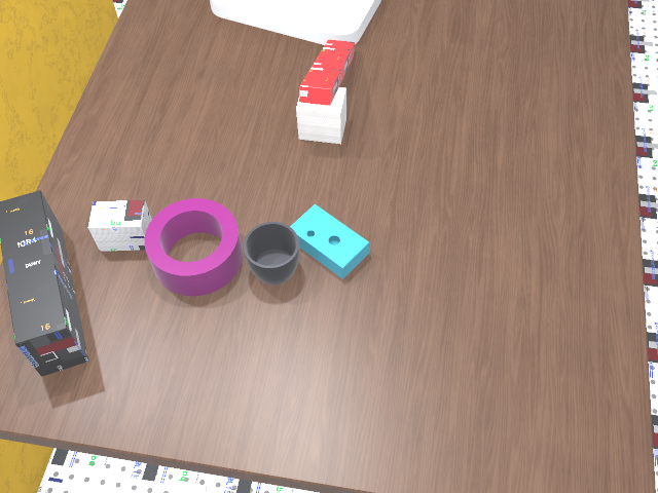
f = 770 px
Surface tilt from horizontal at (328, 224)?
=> 0 deg
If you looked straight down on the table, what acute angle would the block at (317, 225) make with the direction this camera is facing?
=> 46 deg
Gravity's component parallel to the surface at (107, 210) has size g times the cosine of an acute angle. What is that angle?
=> 90 deg
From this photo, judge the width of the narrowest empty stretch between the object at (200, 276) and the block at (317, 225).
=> 6 centimeters
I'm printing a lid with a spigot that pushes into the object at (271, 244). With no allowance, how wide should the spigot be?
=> 6 centimeters
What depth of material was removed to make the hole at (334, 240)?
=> 1 centimeter
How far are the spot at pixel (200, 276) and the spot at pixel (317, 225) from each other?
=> 16 centimeters
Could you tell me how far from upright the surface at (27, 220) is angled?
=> 90 deg
